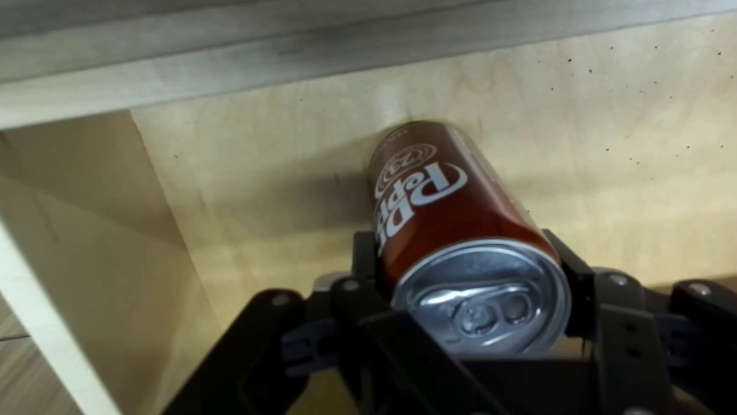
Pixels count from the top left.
How far does the camera sit from point <14, 60>, in millimetres?
91 millimetres
Relative to the camera, is the dark red soda can @ <429, 193> farther off than point <220, 119>? True or false?
False
Tell me whether point <508, 328> is closer to the camera than point <476, 30>. True or false?
False
